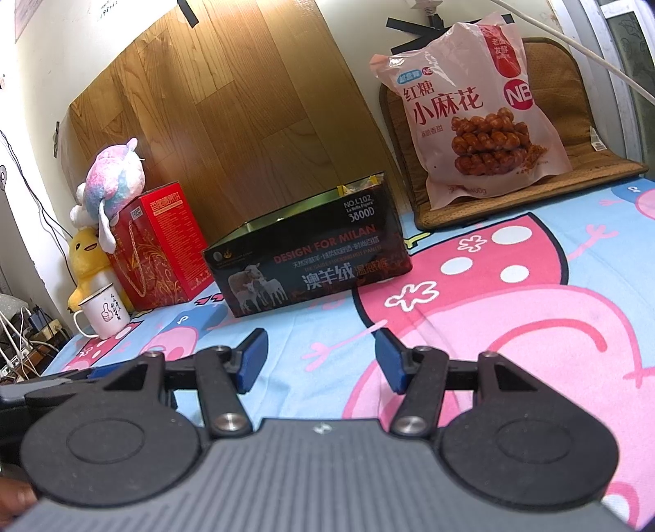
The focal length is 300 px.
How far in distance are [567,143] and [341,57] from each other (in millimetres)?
425

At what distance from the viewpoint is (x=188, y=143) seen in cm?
50.8

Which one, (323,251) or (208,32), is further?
(208,32)

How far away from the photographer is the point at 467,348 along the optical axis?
0.160 metres

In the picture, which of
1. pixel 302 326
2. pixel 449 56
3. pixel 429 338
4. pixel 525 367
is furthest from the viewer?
pixel 449 56

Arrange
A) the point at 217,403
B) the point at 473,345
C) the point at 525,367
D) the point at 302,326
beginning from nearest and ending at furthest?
the point at 217,403
the point at 525,367
the point at 473,345
the point at 302,326

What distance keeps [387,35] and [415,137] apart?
190 millimetres

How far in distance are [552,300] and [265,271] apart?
10.08 inches

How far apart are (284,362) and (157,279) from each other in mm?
384

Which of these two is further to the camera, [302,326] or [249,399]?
[302,326]

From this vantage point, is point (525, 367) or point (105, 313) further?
point (105, 313)

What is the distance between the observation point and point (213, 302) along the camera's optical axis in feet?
1.382

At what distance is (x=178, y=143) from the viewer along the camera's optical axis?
0.513 m

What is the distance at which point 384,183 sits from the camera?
0.850 feet

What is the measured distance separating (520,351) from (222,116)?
0.531m

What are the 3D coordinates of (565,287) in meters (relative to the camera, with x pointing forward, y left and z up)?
(0.156, -0.164, -0.015)

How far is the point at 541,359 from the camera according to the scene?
12.5cm

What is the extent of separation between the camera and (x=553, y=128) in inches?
11.66

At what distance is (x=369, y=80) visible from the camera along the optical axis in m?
0.410

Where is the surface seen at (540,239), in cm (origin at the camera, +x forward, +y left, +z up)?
(21.9, -19.3, 2.3)

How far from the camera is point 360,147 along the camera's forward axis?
0.458m

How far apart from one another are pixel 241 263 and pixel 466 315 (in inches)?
8.65

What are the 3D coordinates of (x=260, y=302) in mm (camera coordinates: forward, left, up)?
(323, 65, -40)
